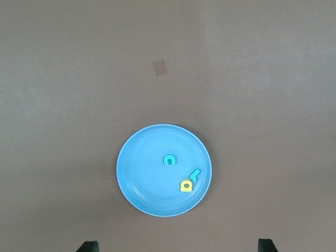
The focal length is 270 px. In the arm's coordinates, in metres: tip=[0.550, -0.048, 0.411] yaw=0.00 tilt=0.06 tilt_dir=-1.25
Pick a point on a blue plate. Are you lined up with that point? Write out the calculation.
Blue plate: at (146, 183)
Where the gripper would land: (188, 145)
Error right in the image ≈ -0.092 m
Error up in the image ≈ -0.080 m
Image right, in the arm's axes = (cos(yaw), sin(yaw)) = (cos(0.00), sin(0.00)) = (1.000, 0.000)
Image up, in the arm's axes = (-sin(yaw), cos(yaw)) = (0.000, 1.000)
Move = error right × image right + error up × image up = -0.092 × (1.000, 0.000) + (-0.080) × (0.000, 1.000) = (-0.092, -0.080) m
New position = tip + move = (0.550, -0.048) + (-0.092, -0.080) = (0.458, -0.128) m
Distance to move = √((-0.092)² + (-0.080)²) = 0.122 m
Lined up (within 0.02 m)? 0.122 ≥ 0.02, so no
